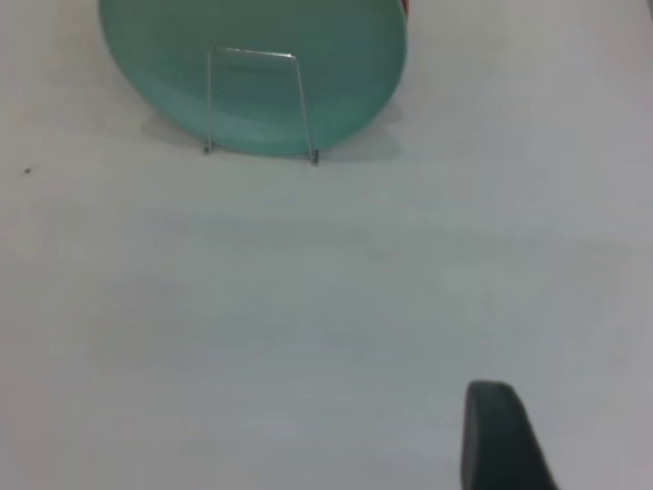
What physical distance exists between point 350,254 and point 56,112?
10.50 inches

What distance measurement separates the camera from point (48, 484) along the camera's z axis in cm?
40.6

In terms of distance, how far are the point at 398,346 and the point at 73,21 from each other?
1.346 ft

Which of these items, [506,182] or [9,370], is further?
[506,182]

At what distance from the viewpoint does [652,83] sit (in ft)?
1.991

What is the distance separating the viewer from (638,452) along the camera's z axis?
0.430 metres

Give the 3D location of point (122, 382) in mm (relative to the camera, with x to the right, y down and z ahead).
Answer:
(-129, 87, 441)

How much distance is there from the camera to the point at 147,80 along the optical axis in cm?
52.6

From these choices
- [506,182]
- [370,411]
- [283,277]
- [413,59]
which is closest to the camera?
[370,411]

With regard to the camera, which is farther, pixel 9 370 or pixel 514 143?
pixel 514 143

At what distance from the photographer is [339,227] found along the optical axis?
1.683 feet

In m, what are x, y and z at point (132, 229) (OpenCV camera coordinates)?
(-0.140, -0.011, 0.504)

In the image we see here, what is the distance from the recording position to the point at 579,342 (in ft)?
1.541

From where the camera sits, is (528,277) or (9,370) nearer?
(9,370)

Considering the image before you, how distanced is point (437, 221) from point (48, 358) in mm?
286

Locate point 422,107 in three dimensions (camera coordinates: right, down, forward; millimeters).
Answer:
(80, -115, 582)

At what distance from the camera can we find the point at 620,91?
600 millimetres

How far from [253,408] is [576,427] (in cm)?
20.3

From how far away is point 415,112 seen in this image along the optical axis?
0.578 metres

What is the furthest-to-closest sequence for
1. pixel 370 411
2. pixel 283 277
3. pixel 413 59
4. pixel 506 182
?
pixel 413 59
pixel 506 182
pixel 283 277
pixel 370 411

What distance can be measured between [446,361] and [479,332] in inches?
1.30

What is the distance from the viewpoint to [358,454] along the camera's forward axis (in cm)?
42.2

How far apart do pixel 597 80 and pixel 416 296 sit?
27.7 cm
